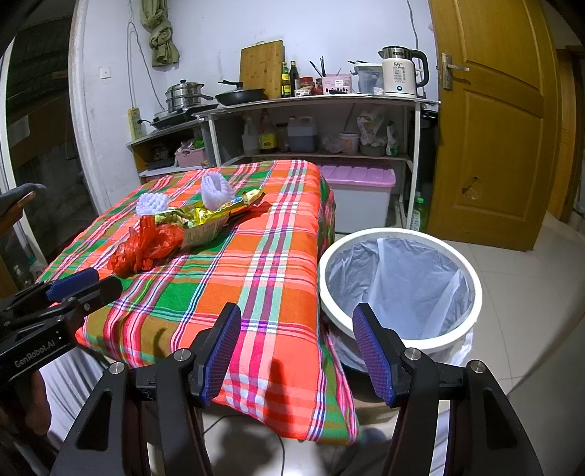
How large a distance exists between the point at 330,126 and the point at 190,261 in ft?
4.27

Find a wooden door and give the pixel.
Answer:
(488, 126)

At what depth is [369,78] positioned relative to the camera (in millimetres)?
932

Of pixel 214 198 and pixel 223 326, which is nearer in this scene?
pixel 223 326

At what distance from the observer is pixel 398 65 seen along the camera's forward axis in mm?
680

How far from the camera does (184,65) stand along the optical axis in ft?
4.36

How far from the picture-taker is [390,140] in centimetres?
111.2

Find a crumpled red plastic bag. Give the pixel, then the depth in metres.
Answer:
[147, 245], 0.266 metres

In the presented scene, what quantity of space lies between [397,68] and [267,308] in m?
0.99

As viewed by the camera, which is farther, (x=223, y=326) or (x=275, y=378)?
(x=275, y=378)

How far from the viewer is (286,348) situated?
176mm

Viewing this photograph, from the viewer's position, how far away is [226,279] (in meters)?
0.25

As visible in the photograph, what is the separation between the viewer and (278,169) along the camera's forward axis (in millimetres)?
594

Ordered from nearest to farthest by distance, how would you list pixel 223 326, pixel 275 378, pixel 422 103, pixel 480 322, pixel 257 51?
pixel 223 326
pixel 275 378
pixel 480 322
pixel 422 103
pixel 257 51

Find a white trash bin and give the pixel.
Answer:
[400, 283]

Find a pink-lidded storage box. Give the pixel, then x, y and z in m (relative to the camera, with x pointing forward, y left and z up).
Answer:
(358,195), at (1.091, -0.316, 0.205)

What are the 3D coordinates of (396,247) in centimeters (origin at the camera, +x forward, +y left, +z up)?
(39.0, -18.5, -1.6)

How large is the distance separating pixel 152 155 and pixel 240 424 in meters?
1.68

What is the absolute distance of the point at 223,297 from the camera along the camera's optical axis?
0.23m

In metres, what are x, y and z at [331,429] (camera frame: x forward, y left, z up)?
(0.142, -0.031, -0.155)

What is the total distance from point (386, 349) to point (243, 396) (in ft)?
0.46
